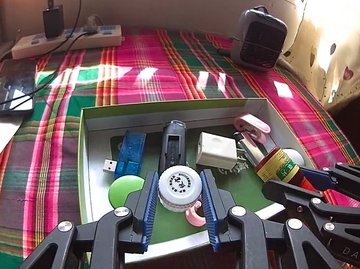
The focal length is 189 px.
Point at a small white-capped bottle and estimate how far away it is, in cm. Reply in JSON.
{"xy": [179, 186], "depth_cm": 10.9}
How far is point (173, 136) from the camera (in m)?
0.189
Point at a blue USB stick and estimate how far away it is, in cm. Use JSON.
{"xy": [128, 150], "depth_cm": 17.6}
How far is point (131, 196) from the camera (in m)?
0.095
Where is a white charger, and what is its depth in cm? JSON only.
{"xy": [216, 153], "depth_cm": 18.7}
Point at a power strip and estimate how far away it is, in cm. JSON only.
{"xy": [67, 40], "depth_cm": 30.8}
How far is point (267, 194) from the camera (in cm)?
13.8
